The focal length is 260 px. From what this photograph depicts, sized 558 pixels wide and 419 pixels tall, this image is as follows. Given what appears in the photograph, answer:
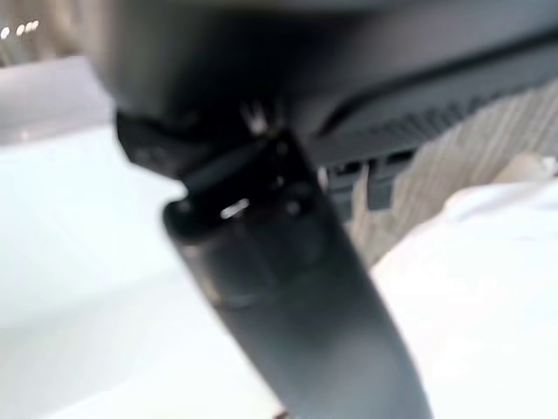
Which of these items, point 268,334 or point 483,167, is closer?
point 268,334

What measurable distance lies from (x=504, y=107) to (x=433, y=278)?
0.60 meters

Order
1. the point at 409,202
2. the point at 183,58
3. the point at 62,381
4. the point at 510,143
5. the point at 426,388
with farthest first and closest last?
1. the point at 62,381
2. the point at 409,202
3. the point at 510,143
4. the point at 426,388
5. the point at 183,58

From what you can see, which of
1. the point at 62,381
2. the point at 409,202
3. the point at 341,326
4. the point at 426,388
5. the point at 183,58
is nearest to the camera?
the point at 183,58

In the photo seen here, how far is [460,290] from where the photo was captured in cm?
27.1

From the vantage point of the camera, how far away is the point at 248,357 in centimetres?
6.3

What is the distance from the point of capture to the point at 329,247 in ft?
0.20

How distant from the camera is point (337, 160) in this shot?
8.0 centimetres

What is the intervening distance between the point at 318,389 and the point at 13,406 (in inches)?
92.13

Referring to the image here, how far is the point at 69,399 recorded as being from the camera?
59.36 inches

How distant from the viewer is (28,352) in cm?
170.9

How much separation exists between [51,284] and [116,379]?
771 mm

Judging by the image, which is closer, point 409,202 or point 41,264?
point 409,202

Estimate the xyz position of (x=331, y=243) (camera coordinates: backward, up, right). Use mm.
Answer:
(-60, -5, 12)

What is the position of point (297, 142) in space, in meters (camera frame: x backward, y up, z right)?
(-0.062, 0.018, 0.005)

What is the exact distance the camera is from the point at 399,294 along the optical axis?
0.991ft

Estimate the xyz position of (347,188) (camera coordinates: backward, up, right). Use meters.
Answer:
(-0.138, 0.016, 0.036)

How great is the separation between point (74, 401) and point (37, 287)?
0.76m

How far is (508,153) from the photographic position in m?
0.65

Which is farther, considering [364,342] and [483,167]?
[483,167]

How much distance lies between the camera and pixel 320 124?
6.3cm

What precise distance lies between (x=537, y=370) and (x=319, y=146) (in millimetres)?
288
